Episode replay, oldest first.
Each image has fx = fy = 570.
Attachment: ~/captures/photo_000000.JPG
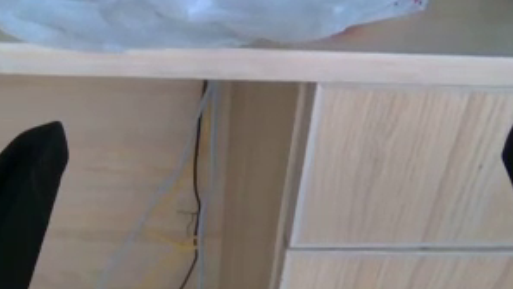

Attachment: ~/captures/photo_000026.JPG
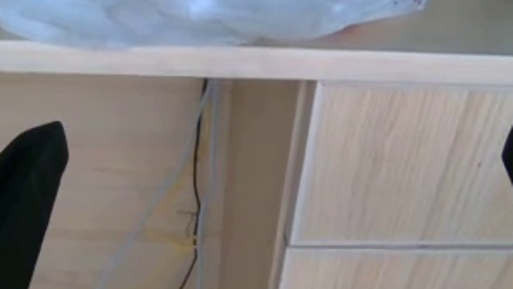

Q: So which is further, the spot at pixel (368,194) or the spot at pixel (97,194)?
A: It's the spot at pixel (97,194).
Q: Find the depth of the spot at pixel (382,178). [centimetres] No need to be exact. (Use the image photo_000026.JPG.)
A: About 35 cm from the camera.
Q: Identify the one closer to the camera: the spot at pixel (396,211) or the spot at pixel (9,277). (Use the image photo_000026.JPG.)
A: It looks like the spot at pixel (9,277) is nearer.
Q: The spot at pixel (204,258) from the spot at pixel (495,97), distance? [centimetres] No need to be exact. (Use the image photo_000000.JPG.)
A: Just about 77 cm.
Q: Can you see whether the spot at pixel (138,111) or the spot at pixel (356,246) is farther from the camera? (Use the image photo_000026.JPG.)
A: It's the spot at pixel (138,111).
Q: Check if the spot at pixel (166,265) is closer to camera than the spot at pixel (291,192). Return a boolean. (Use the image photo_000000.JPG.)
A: false
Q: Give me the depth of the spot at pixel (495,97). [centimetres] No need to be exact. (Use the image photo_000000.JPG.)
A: It's about 32 cm away.
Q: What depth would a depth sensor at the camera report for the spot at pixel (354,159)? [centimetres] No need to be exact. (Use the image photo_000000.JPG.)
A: I'd say 34 cm.
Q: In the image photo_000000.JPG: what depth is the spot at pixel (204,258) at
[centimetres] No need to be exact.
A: Estimated at 101 cm.
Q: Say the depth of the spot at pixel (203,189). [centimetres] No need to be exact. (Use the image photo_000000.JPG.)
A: The camera is 92 cm from the spot at pixel (203,189).
